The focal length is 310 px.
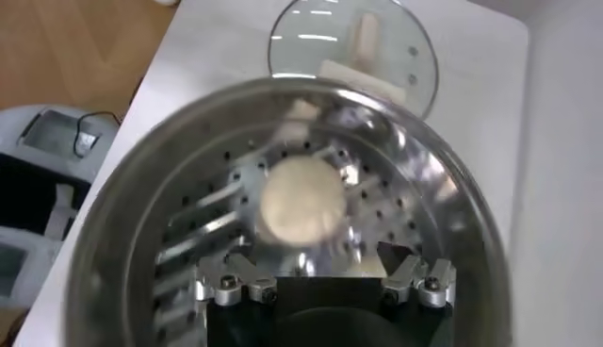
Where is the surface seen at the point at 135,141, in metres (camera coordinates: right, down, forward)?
(-0.240, -0.046, 0.433)

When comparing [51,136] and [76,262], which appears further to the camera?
[51,136]

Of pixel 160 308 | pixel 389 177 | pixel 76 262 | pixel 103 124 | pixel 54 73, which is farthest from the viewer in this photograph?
pixel 54 73

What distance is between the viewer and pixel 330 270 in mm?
277

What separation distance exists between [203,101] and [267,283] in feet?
0.463

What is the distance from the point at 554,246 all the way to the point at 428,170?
28.1 cm

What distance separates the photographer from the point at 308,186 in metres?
0.249

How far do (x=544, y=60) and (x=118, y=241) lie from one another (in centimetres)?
68.0

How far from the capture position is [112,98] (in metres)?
1.174

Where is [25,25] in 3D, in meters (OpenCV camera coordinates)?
(-1.089, -0.580, 1.199)

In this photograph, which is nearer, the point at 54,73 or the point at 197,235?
the point at 197,235

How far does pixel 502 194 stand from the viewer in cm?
48.2

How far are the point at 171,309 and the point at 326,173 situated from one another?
172mm

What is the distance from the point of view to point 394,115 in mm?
246

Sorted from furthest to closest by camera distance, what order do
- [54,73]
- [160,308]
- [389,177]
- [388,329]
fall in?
1. [54,73]
2. [389,177]
3. [160,308]
4. [388,329]

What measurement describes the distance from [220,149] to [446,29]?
475 millimetres

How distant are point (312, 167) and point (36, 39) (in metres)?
1.499

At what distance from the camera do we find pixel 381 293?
153 millimetres

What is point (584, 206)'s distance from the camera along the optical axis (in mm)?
382

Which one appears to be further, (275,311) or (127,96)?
(127,96)

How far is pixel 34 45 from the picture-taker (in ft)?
3.888

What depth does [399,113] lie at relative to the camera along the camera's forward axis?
24.4 centimetres

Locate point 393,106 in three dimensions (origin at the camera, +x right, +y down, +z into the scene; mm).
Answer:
(71, -55, 246)
